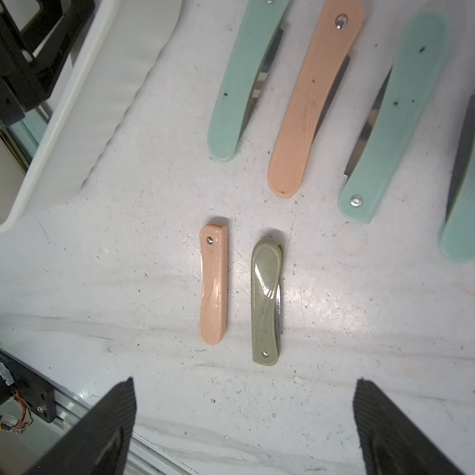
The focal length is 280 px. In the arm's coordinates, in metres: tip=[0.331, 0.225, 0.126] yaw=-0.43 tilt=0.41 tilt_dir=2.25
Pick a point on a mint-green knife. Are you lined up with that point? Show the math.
Mint-green knife: pixel (258, 39)
Where the gripper would land: (302, 273)
Error right in the image ≈ -0.030 m
Error up in the image ≈ 0.132 m
Image right, in the arm's axes = (cos(yaw), sin(yaw)) = (cos(-0.43), sin(-0.43)) = (0.909, -0.417)
Image up, in the arm's axes = (-sin(yaw), cos(yaw)) = (0.417, 0.909)
Move = error right × image right + error up × image up = -0.030 × (0.909, -0.417) + 0.132 × (0.417, 0.909) = (0.028, 0.132) m
New position = tip + move = (0.331, 0.225) + (0.028, 0.132) = (0.359, 0.357) m
Length of the move = √(0.028² + 0.132²) = 0.135 m
Lined up (within 0.02 m)? 0.135 ≥ 0.02, so no
